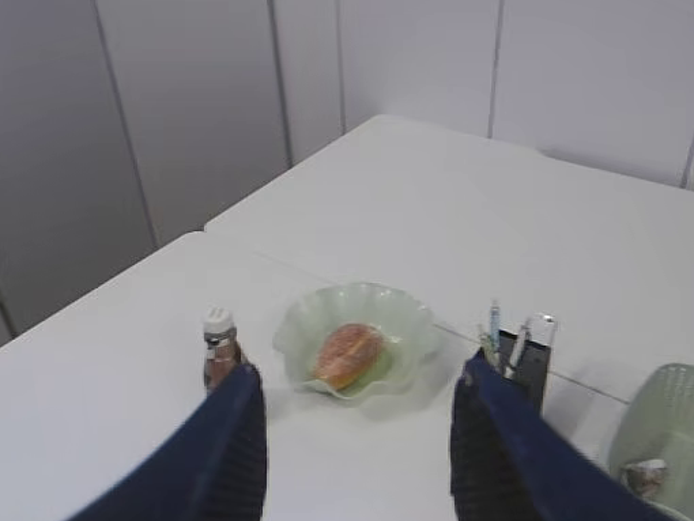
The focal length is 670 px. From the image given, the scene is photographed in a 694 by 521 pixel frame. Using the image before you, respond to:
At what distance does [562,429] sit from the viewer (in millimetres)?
806

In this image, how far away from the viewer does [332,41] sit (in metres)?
1.616

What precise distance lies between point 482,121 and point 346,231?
0.468m

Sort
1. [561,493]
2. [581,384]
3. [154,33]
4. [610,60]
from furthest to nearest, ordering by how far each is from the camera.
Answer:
[154,33] → [610,60] → [581,384] → [561,493]

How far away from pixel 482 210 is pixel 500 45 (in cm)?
36.4

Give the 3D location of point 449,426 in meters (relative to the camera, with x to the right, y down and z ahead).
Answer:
(0.125, 0.202, 0.819)

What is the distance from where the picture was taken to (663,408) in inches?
30.49

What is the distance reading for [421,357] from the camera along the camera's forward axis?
0.889 meters

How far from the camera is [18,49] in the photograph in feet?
4.832

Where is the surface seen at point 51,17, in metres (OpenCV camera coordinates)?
(-0.665, -0.548, 1.513)

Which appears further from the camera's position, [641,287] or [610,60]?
[610,60]

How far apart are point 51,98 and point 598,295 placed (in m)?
1.285

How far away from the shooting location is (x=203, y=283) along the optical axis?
1.107 meters

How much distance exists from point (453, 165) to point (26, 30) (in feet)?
3.203

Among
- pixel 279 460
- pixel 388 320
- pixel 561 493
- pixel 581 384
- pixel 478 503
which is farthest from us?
pixel 388 320

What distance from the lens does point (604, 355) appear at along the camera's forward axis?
90.2cm

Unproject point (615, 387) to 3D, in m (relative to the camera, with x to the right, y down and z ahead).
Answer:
(0.343, 0.161, 0.856)

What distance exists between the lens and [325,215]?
4.100 feet

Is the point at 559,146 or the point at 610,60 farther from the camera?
the point at 559,146

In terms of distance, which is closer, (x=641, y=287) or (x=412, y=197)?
(x=641, y=287)

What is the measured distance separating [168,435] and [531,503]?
2.720 feet

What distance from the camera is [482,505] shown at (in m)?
0.099

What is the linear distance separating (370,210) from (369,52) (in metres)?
0.499
